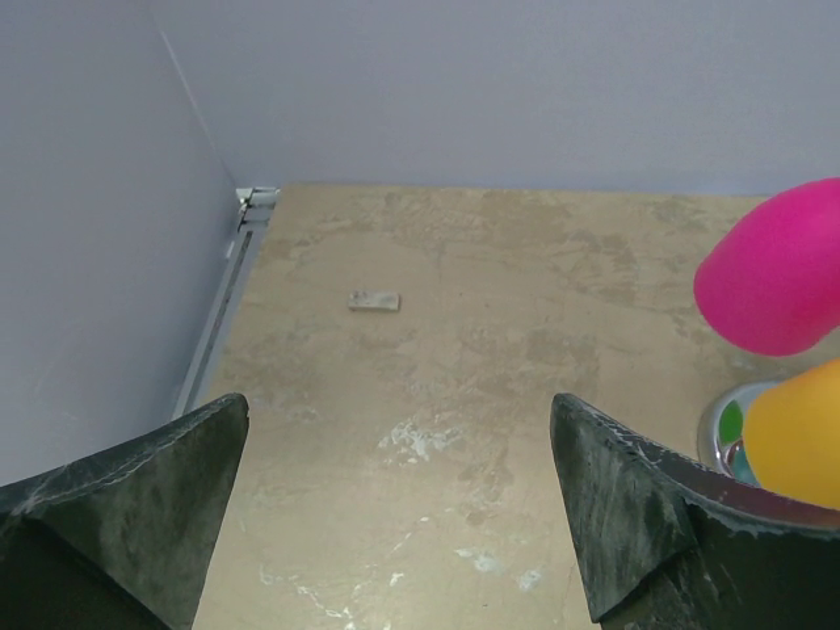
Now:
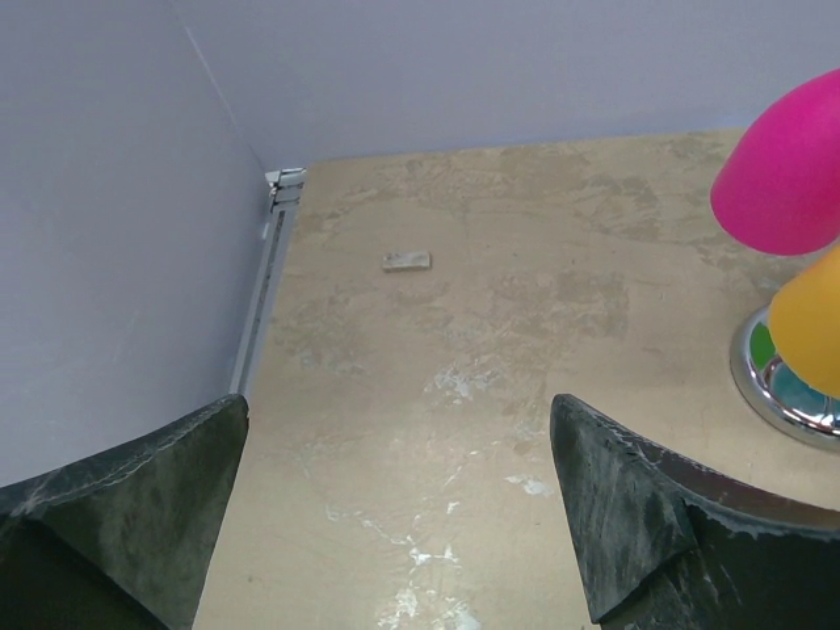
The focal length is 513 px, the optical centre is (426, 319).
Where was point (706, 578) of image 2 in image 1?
on the gripper
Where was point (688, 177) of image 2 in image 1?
[668, 242]
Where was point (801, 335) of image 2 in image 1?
[778, 452]
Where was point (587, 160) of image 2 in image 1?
[569, 213]
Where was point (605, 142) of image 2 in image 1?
[589, 196]
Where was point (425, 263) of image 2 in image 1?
[394, 305]
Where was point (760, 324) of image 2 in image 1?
[731, 405]
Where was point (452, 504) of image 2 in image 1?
[396, 575]
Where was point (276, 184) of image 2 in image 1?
[247, 201]
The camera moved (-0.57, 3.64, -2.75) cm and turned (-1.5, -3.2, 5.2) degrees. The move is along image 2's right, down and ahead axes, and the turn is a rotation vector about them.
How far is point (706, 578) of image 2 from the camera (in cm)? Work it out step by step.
Match in image 1: it moves with the camera, so can't triangulate
Depth by eye ≈ 6.9 cm
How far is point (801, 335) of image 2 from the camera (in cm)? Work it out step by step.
Match in image 1: (778, 452)
Lens distortion: small
With the camera's turn undone = (778, 452) rotated by (1.5, 3.2, -5.2) degrees = (830, 408)
Disparity in y = 408 - 335 = 73 px
Pixels from centre = 408 - 319 = 89 px
Depth = (focal length × move down - pixels from centre × move ahead) / disparity = (513 × 3.64 - 89 × (-2.75)) / 73 = (1867.32 - (-244.75)) / 73 = 2112.07 / 73 = 28.9 cm
